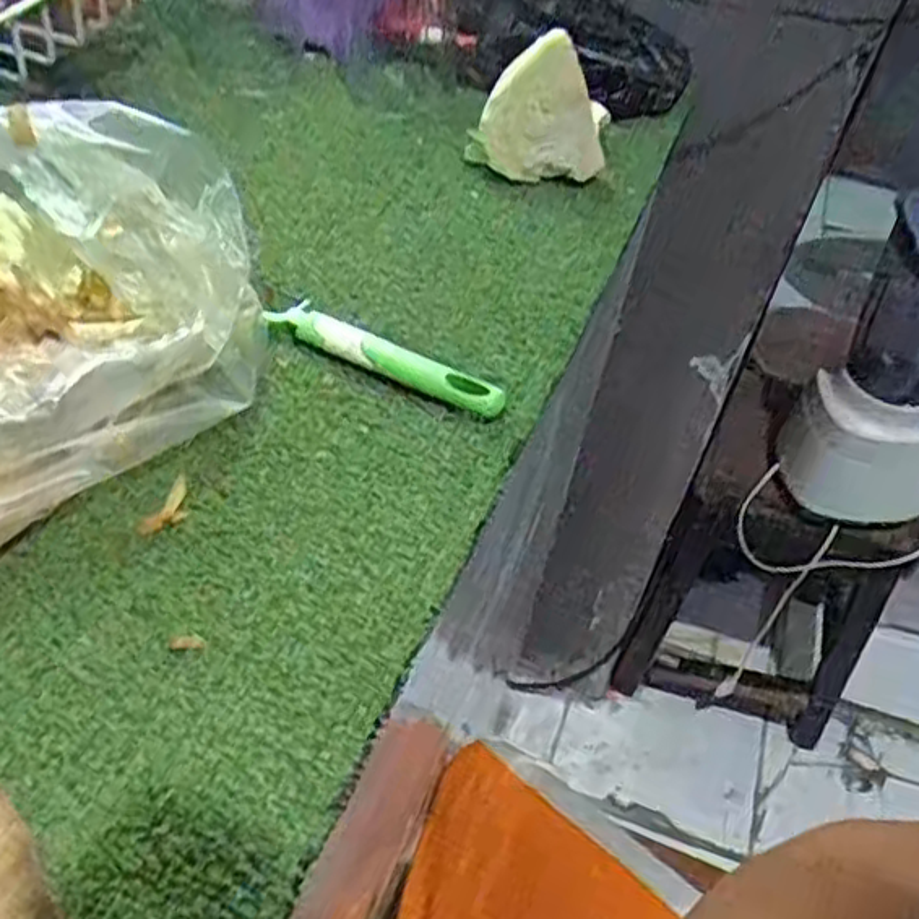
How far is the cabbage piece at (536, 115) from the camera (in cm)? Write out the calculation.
Edge pixels: (552, 29), (552, 179)
Real size ≈ 9.2 cm
Apparent size = 179 - 29 = 150 px
Focal length ≈ 960 px
Distance from the camera = focal length × real size / apparent size = 960 × 9.2 / 150 = 58.9 cm
